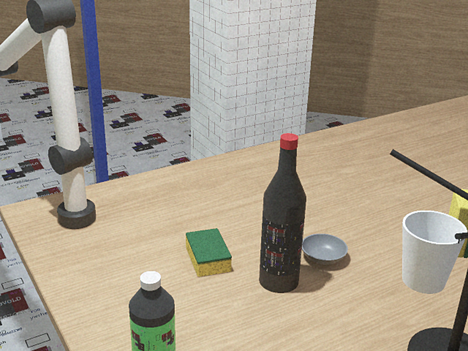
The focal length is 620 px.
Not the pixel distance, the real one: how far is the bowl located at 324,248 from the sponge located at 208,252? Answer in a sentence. That's roughly 24.6 cm.
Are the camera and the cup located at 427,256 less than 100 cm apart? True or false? True
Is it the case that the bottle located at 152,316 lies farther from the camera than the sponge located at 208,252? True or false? False
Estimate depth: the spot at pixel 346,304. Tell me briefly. About 112.9 cm.
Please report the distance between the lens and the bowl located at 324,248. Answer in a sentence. The depth is 127.4 cm.
